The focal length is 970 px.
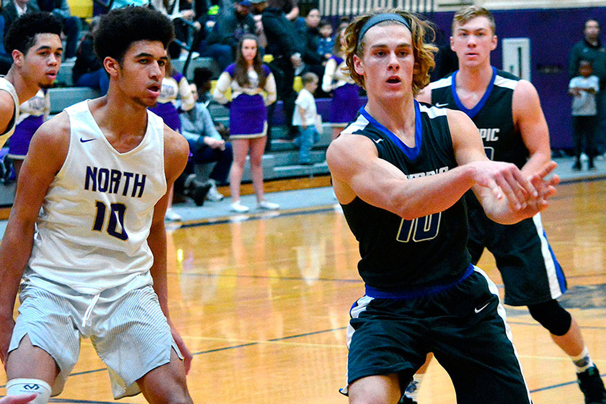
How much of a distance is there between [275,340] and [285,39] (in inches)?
351

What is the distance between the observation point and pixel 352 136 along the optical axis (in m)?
3.25

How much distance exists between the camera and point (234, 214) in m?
11.2

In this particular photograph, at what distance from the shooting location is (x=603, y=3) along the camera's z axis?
17547mm

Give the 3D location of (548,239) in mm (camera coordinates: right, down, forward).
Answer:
(2272, 347, 8961)

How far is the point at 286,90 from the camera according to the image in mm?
14234

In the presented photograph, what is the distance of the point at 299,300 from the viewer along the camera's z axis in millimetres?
6742

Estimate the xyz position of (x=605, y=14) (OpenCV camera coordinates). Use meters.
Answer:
(5.43, -3.37, 17.38)

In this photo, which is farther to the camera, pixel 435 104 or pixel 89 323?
pixel 435 104

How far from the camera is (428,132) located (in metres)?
3.30

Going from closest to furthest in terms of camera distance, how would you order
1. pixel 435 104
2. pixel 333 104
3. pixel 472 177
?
pixel 472 177
pixel 435 104
pixel 333 104

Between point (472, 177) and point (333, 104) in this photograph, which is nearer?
point (472, 177)

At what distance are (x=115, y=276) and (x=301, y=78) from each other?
11.4 m

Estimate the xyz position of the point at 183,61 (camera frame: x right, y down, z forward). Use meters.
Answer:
(-1.74, -2.03, 14.03)

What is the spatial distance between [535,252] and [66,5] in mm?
9524

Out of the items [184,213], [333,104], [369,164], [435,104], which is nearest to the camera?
[369,164]

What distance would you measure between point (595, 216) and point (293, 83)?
5.36 metres

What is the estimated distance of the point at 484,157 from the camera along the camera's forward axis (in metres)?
3.29

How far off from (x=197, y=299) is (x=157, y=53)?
362cm

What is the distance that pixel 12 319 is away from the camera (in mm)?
3311

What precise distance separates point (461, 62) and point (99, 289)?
2313mm

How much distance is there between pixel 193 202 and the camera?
1241 centimetres

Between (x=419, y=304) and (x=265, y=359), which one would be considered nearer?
(x=419, y=304)
